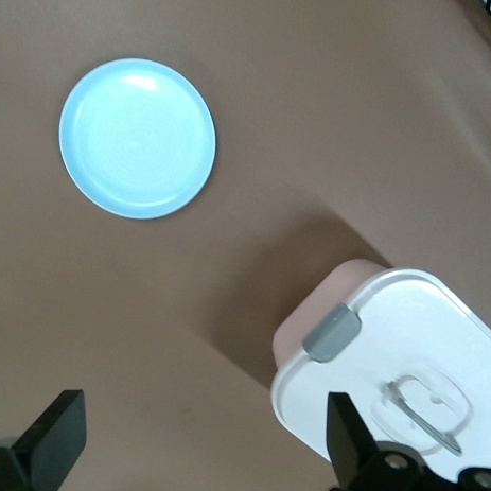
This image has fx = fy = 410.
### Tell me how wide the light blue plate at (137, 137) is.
about 19 centimeters

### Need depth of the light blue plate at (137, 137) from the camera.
about 50 centimeters

